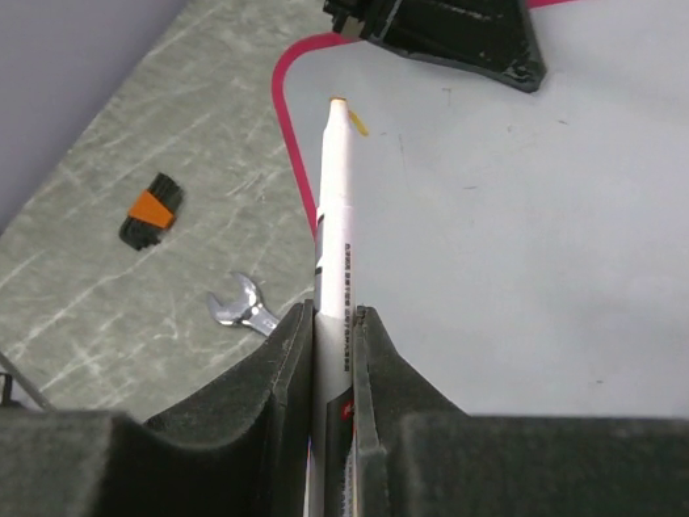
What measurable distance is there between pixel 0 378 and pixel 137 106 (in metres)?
0.309

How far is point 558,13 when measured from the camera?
0.780 feet

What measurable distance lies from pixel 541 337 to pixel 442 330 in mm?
61

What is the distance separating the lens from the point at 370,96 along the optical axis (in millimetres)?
277

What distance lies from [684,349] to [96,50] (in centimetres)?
64.2

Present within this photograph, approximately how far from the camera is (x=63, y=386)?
0.532 m

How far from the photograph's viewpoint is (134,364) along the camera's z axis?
0.518m

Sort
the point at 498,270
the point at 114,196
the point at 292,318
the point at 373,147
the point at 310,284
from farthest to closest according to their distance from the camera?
the point at 114,196, the point at 310,284, the point at 498,270, the point at 373,147, the point at 292,318

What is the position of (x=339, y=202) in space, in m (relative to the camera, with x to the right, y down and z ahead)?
(-0.001, -0.014, 0.145)

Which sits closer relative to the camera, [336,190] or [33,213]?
[336,190]

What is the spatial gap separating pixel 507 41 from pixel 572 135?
65 mm

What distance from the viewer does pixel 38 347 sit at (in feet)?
1.820

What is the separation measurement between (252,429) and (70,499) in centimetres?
3.6

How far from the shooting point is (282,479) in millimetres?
84

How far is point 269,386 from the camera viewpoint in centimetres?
9.1

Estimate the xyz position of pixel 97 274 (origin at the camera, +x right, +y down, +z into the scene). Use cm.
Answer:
(-24.2, 1.6, 56.4)

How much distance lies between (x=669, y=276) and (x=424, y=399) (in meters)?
0.282

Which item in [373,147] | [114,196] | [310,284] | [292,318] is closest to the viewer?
[292,318]

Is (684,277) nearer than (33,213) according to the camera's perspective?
Yes

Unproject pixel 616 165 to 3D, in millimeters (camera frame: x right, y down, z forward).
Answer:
(135, -46, 278)

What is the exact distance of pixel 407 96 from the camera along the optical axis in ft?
0.898

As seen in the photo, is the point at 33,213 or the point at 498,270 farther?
the point at 33,213

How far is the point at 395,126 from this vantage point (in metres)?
0.286
